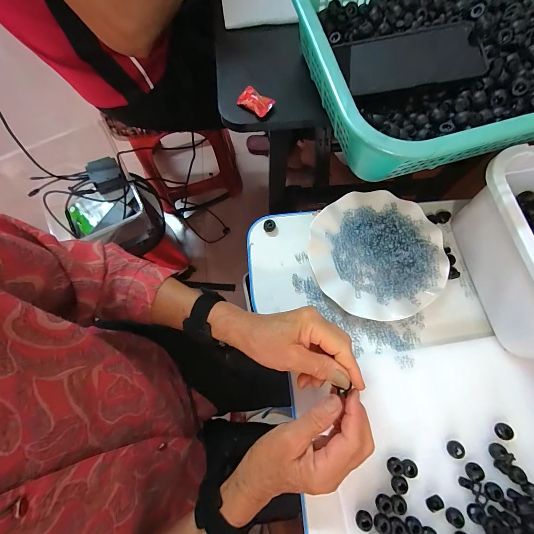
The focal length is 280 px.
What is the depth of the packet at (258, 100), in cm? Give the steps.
Edge pixels: (240, 93), (270, 111)
Real size ≈ 4.4 cm
Size in the image = √((270 - 240)² + (111 - 93)²) = 35 px
Distance = focal length × real size / size in the image = 280 × 4.4 / 35 = 35.2 cm
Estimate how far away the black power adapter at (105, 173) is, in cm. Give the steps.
Edge pixels: (99, 159), (111, 192)
Real size ≈ 9.7 cm
Size in the image = √((111 - 99)² + (192 - 159)²) = 35 px
Distance = focal length × real size / size in the image = 280 × 9.7 / 35 = 77.6 cm
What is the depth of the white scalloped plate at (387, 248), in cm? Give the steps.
Edge pixels: (308, 261), (449, 261)
Real size ≈ 19.8 cm
Size in the image = 449 - 308 = 141 px
Distance = focal length × real size / size in the image = 280 × 19.8 / 141 = 39.3 cm
